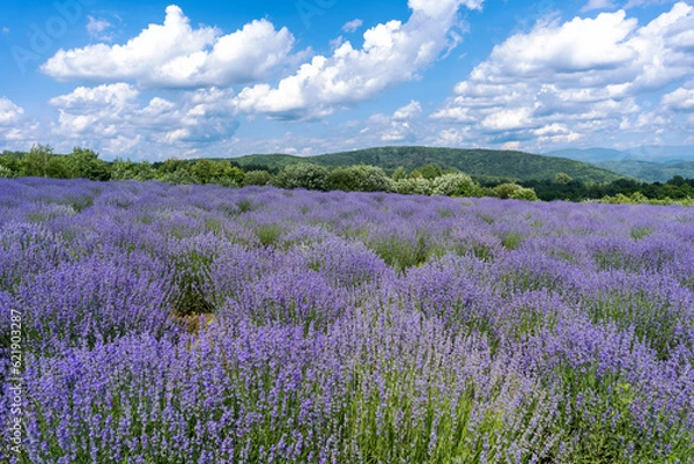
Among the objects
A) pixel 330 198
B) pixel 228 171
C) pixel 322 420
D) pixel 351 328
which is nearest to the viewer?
pixel 322 420

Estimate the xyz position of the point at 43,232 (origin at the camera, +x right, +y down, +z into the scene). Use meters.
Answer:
(-2.75, 0.00, 3.67)

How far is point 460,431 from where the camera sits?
1746mm

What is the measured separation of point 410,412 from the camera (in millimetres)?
1713

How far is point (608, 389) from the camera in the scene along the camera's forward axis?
6.25 feet

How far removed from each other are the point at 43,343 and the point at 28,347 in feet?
0.67

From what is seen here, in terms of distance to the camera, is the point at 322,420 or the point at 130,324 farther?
the point at 130,324

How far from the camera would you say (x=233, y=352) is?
6.14 ft

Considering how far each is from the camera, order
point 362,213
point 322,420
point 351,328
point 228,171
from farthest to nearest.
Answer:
point 228,171
point 362,213
point 351,328
point 322,420

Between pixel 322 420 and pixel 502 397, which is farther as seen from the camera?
pixel 502 397

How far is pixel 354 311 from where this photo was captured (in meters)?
2.63

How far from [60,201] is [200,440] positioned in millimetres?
6851

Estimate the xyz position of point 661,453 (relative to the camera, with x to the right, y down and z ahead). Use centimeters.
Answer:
(132, 93, 170)

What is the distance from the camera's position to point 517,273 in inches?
142

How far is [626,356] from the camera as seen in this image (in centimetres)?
203

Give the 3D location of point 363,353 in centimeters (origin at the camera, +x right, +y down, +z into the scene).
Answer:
(9, 63, 209)

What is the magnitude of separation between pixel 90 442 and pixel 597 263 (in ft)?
15.7

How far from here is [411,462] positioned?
1521mm

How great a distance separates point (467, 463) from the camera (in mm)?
1562

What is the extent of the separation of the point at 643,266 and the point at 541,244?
1.07 metres

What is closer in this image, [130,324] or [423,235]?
[130,324]

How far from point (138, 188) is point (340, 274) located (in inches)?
325

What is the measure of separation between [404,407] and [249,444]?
2.43 ft
